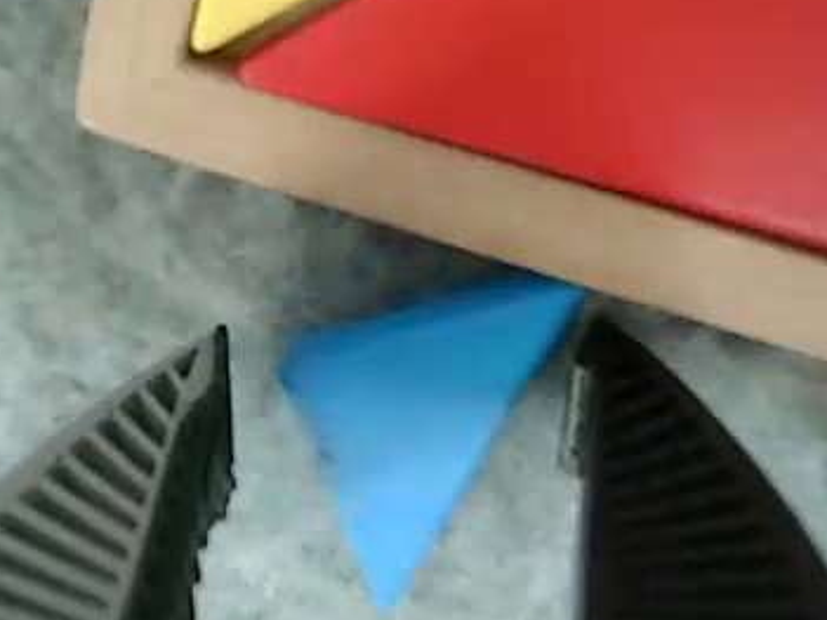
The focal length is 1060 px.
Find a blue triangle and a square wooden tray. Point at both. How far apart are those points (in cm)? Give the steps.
Blue triangle: pixel (404, 394), depth ≈ 11.9 cm
Square wooden tray: pixel (147, 97), depth ≈ 11.1 cm
Difference across the image ≈ 4.2 cm
Depth difference = 11.9 − 11.1 = 0.8 cm
Total distance = √(difference across the image² + depth difference²) = √(4.2² + 0.8²) = 4.3 cm
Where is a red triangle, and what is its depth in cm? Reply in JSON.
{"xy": [797, 15], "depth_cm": 9.7}
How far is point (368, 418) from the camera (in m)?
0.121
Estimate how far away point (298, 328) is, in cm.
12.8
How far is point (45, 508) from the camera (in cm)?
9.7
